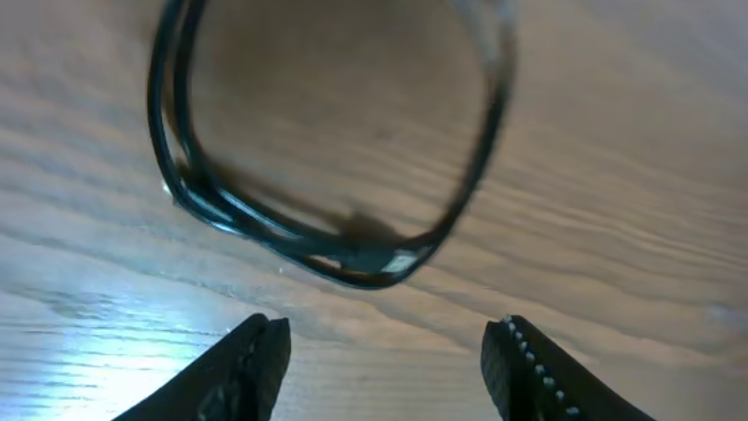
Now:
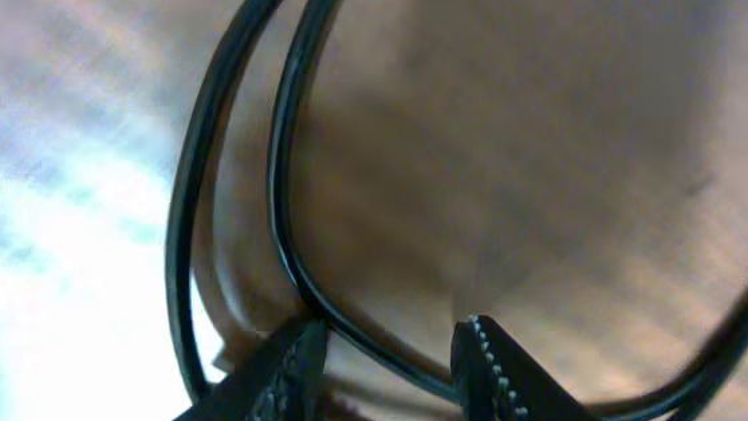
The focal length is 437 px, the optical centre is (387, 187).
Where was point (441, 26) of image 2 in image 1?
[198, 91]
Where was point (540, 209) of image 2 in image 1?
[291, 171]
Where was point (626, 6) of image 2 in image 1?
[297, 56]
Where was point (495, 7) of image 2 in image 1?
[224, 75]
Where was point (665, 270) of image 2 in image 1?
[382, 186]
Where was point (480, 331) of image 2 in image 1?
on the gripper
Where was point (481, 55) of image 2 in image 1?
[225, 100]
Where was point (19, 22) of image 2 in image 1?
out of view
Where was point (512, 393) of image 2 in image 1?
on the gripper
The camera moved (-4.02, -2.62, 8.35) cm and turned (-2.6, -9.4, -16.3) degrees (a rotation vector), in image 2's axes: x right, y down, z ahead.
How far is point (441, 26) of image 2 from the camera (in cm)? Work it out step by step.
In image 1: (198, 91)
Lens distortion: small
Corrected for the turn = (198, 91) rotated by (2.6, 9.4, 16.3) degrees = (311, 38)
Parallax in x = 311 - 441 = -130 px
Pixels from centre = 311 - 387 = -76 px
Depth = (focal length * move right - pixels from centre * move ahead) / parallax = (437 * (-4.02) - (-76) * 8.35) / (-130) = (-1756.74 - (-634.6)) / (-130) = -1122.14 / (-130) = 8.6 cm
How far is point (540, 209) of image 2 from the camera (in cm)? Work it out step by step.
In image 1: (291, 171)
Lens distortion: small
Corrected for the turn = (291, 171) rotated by (2.6, 9.4, 16.3) degrees = (374, 136)
Parallax in x = 374 - 540 = -166 px
Pixels from centre = 374 - 387 = -13 px
Depth = (focal length * move right - pixels from centre * move ahead) / parallax = (437 * (-4.02) - (-13) * 8.35) / (-166) = (-1756.74 - (-108.55)) / (-166) = -1648.19 / (-166) = 9.9 cm
